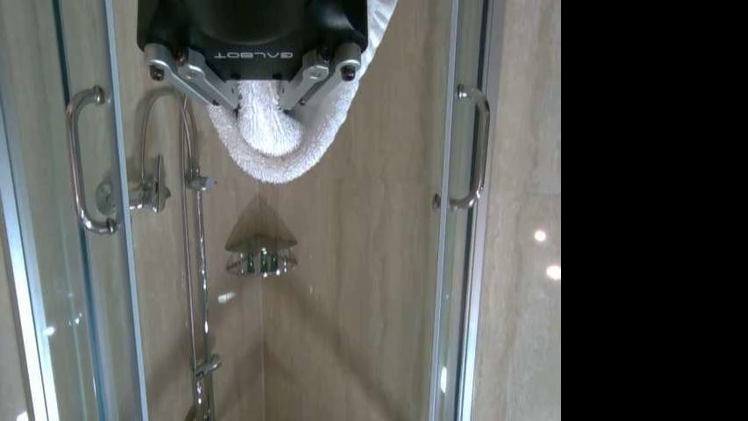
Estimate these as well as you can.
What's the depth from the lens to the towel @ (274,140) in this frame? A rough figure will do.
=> 189mm
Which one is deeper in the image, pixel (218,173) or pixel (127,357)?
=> pixel (218,173)
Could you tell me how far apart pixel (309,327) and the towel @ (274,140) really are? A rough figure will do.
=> 1193mm
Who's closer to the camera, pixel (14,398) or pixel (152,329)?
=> pixel (14,398)
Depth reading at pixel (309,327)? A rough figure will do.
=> 1290mm
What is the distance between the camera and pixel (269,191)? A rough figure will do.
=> 1337mm
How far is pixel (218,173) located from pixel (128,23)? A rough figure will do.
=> 488mm
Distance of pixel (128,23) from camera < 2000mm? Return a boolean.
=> true
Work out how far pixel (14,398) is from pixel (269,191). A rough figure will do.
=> 964mm
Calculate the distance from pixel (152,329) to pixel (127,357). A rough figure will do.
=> 604mm
